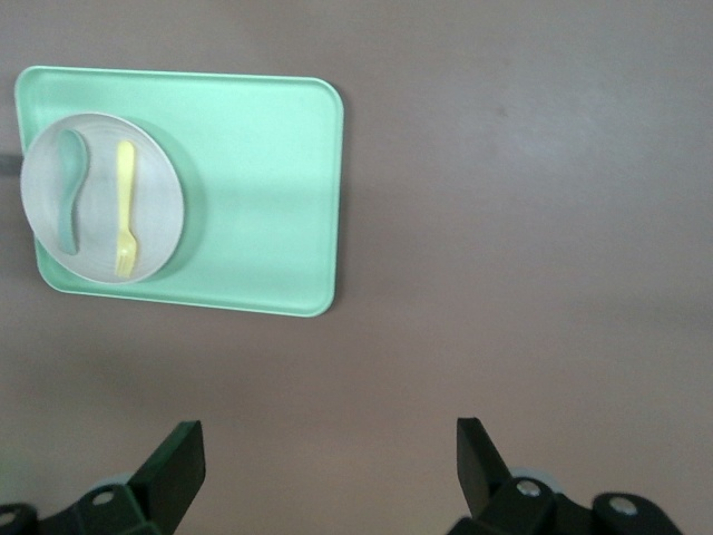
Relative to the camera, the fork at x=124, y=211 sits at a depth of 51.1 cm.
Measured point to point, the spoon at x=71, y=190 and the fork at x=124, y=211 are 6.0 cm apart.
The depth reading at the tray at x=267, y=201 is 49.4 cm.
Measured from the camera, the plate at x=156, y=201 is 50.7 cm away.
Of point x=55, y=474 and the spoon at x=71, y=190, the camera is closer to the spoon at x=71, y=190.
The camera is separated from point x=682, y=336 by 47.6 cm.
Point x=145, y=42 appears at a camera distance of 47.0 cm.
